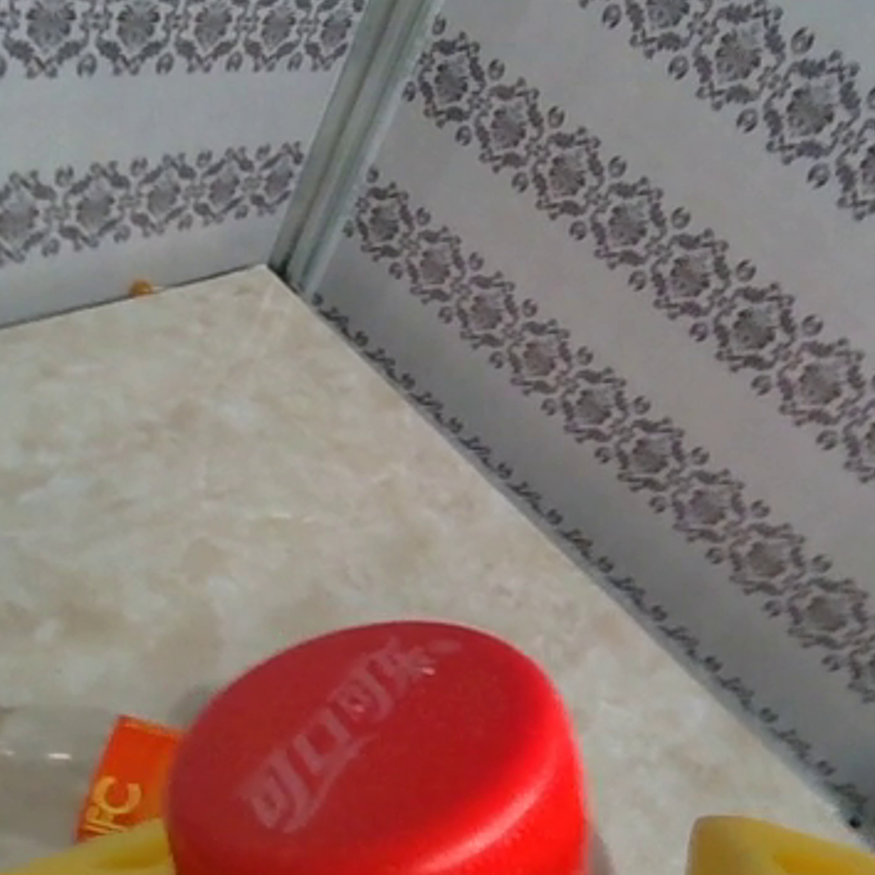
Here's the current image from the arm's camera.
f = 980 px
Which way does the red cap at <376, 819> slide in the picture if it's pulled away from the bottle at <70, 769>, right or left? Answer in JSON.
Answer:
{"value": "right"}
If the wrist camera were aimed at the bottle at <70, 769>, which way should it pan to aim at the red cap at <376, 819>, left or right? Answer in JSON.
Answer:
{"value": "right"}
